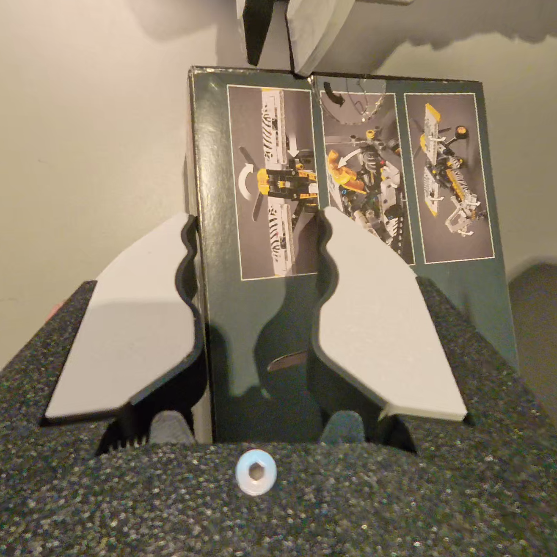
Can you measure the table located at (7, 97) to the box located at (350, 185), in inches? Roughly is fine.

Best guess: 8 in.

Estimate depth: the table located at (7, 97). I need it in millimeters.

It's about 181 mm away.

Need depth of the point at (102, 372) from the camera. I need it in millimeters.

The depth is 69 mm.

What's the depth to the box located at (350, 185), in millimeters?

That's 147 mm.

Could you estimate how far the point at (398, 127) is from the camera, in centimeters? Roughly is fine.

Roughly 15 cm.

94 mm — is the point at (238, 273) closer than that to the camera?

No

